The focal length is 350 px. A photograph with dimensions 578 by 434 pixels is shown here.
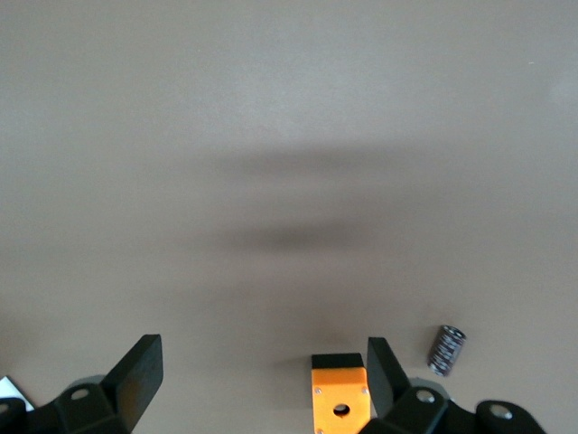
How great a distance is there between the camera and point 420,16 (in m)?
0.38

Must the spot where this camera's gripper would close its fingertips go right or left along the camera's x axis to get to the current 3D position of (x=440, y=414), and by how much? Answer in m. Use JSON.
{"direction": "right", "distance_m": 0.053}

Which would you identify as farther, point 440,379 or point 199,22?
point 440,379

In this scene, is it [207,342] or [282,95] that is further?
[207,342]

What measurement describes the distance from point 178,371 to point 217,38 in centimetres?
45.1

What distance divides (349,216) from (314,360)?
0.21 meters

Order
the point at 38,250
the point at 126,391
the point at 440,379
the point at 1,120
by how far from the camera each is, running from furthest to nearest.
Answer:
the point at 440,379 > the point at 38,250 > the point at 1,120 > the point at 126,391

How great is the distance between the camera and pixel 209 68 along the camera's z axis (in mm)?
401

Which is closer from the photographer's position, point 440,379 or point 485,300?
point 485,300

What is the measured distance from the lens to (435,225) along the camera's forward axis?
44.2cm

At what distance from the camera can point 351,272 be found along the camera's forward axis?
462 millimetres

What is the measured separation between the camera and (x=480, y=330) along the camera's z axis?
18.86 inches

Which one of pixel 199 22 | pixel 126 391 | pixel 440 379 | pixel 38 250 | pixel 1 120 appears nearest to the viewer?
pixel 126 391

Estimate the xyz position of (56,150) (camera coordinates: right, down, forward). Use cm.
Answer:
(-29.2, -8.4, 43.1)

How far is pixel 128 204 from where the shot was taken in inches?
17.56

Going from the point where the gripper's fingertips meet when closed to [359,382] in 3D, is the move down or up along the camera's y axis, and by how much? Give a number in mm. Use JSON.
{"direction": "down", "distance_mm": 146}

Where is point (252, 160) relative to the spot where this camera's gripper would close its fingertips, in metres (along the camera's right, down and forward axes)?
(-0.037, -0.130, 0.263)

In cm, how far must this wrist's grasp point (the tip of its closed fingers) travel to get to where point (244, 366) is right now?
37.9

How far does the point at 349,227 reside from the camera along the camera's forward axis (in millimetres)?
446

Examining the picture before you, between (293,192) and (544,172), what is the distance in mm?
305

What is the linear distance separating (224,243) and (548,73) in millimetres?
431

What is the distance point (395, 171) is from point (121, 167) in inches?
13.33

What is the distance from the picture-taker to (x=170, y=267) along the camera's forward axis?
0.47 m

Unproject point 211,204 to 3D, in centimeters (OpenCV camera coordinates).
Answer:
(-10.1, -1.7, 44.3)

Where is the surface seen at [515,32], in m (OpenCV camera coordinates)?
(0.247, -0.205, 0.382)

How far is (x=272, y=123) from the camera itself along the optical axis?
0.41 metres

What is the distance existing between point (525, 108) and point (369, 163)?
188mm
